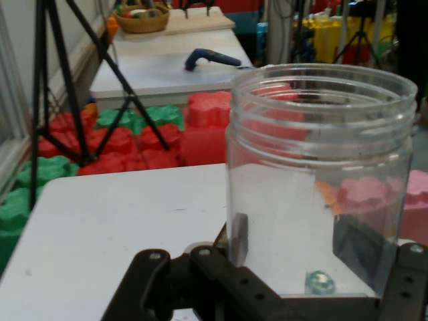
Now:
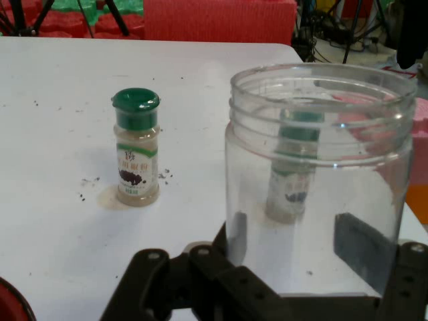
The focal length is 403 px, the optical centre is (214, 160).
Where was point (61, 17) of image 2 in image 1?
[112, 136]
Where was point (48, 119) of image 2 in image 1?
hidden
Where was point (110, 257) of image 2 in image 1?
out of view
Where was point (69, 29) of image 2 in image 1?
[120, 148]
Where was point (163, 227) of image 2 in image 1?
out of view
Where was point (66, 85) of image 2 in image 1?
[142, 226]
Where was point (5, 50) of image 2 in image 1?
[87, 192]
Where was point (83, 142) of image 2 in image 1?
hidden
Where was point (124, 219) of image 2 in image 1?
out of view
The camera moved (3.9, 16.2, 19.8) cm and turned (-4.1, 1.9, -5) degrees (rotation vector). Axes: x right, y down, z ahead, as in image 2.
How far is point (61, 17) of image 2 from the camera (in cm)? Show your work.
Same point in image 1: (112, 136)
Lens distortion: small
Corrected for the turn = (112, 136) rotated by (4.1, -1.9, 5) degrees = (101, 97)
Parallax in y = 97 - 17 = 80 px
Pixels from centre = 97 - 160 = -63 px
Depth = (focal length · move down - pixels from centre · move ahead) / parallax = (403 · 16.2 - (-63) · 19.8) / 80 = (6528.6 - (-1247.4)) / 80 = 7776 / 80 = 97.2 cm
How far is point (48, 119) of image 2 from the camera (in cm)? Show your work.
Same point in image 1: hidden, so can't triangulate
Depth by eye ≈ 49.2 cm
